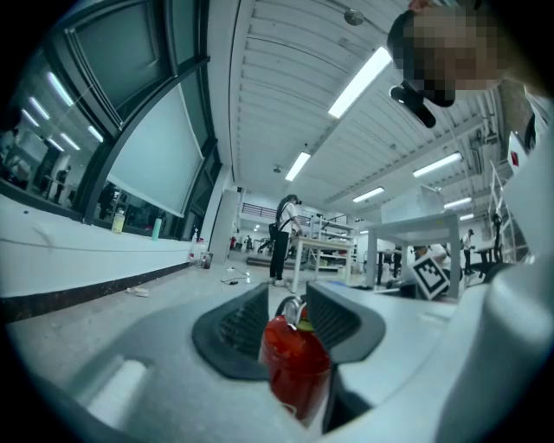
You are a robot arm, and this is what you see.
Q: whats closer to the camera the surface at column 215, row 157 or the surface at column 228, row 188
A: The surface at column 215, row 157.
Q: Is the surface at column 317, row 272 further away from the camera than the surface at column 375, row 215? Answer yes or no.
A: No.
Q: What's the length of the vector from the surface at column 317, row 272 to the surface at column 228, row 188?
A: 3.39 m.
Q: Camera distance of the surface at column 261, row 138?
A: 2.60 m.
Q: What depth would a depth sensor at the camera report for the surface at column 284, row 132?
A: 2.40 m.
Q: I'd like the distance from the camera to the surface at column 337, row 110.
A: 1.46 m.
